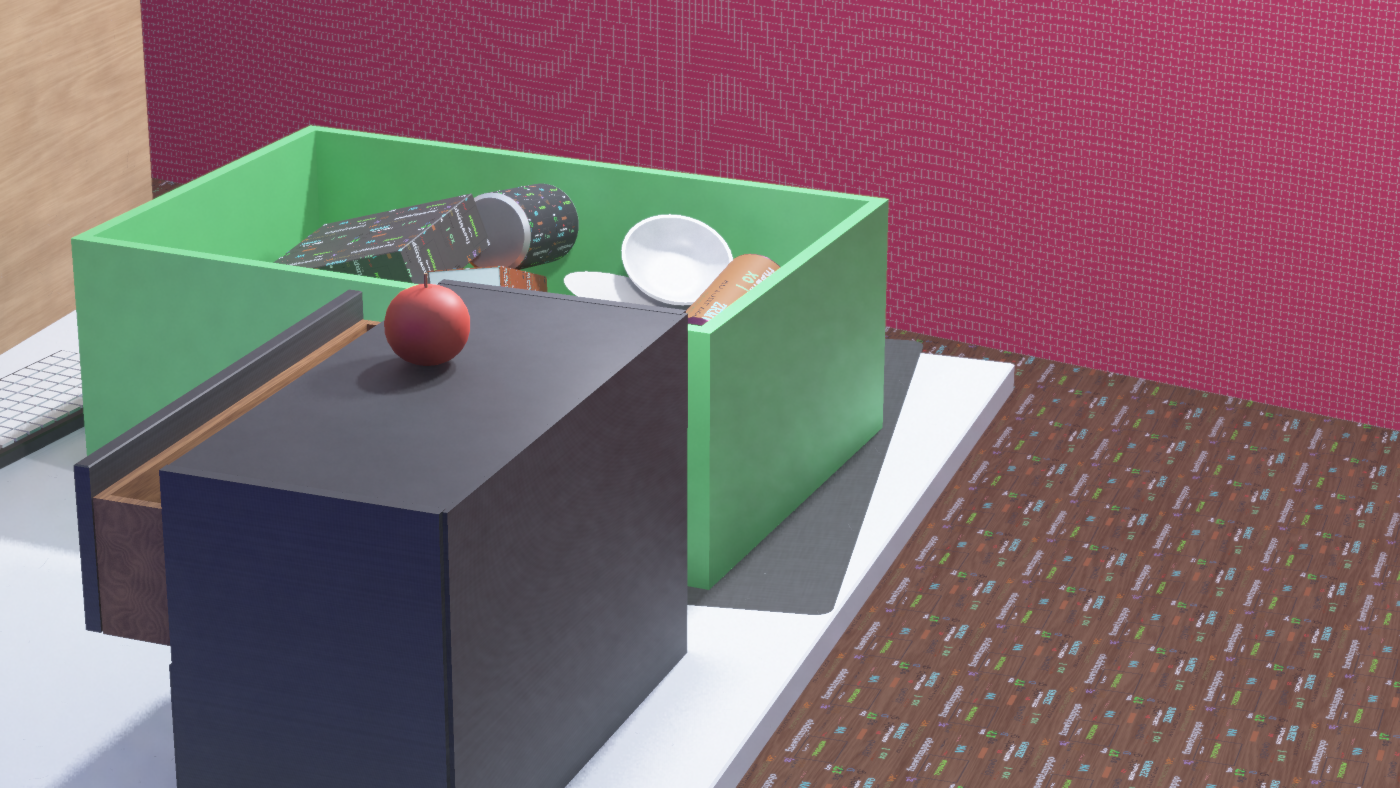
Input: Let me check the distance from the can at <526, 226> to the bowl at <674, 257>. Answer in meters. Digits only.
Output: 0.14
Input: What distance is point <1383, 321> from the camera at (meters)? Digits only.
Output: 5.00
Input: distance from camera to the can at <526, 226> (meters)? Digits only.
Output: 2.68
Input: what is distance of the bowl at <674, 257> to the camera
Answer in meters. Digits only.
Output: 2.70
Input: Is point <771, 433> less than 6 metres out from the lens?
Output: yes
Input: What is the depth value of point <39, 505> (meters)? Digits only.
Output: 2.59
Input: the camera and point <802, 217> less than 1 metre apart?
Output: no
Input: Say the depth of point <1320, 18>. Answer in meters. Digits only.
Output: 4.90
